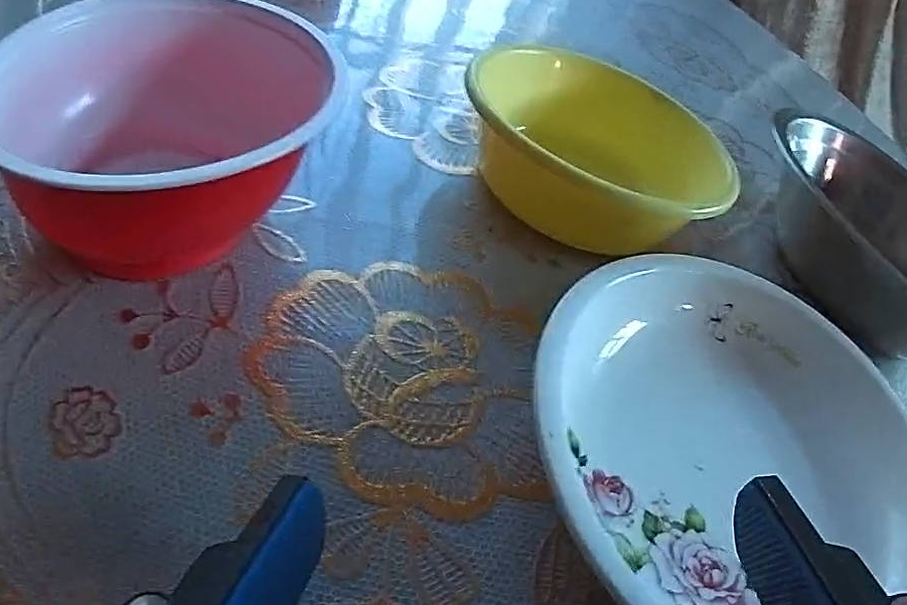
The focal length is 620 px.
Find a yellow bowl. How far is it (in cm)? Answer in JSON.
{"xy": [596, 141], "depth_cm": 27.8}
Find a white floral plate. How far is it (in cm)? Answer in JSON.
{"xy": [736, 443], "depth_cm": 19.1}
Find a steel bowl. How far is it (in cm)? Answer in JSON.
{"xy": [888, 233], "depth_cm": 31.6}
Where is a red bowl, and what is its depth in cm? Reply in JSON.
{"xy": [152, 130], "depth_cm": 18.3}
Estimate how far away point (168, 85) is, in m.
0.179
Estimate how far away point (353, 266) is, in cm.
19.1
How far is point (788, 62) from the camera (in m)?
0.633
